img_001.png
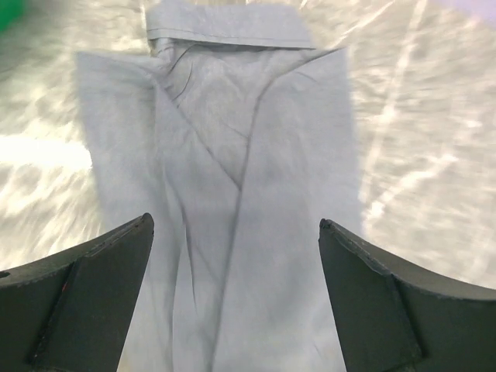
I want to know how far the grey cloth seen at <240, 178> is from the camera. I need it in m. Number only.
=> 0.306
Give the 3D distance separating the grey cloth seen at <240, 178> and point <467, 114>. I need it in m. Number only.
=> 0.349
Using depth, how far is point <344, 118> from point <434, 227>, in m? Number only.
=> 0.206
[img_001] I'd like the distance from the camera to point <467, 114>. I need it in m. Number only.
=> 0.421
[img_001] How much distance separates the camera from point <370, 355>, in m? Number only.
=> 0.088
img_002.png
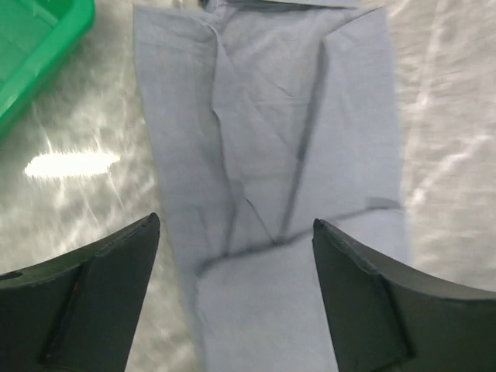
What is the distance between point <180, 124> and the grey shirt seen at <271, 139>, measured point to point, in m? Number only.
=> 0.088
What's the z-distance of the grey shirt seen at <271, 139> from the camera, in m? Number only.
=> 0.295
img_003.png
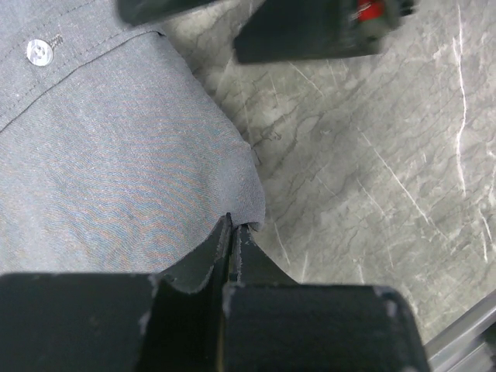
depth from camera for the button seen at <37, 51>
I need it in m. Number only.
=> 0.170
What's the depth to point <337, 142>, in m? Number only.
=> 0.205
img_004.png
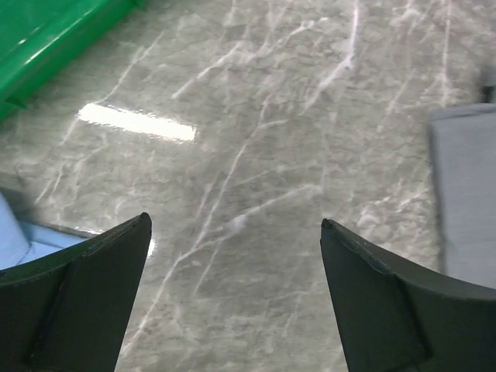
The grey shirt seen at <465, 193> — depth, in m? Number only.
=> 0.341
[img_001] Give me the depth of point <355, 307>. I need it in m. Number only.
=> 0.100
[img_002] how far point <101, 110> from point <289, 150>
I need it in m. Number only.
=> 0.171
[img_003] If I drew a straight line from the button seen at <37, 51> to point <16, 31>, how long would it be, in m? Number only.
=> 0.015
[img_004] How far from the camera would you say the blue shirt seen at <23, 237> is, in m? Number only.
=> 0.238
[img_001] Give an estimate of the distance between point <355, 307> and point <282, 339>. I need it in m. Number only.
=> 0.261
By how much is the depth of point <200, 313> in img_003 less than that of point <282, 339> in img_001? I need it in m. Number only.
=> 0.280
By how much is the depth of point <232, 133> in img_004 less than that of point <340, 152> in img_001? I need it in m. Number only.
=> 0.062
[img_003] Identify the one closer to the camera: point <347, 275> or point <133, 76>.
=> point <133, 76>
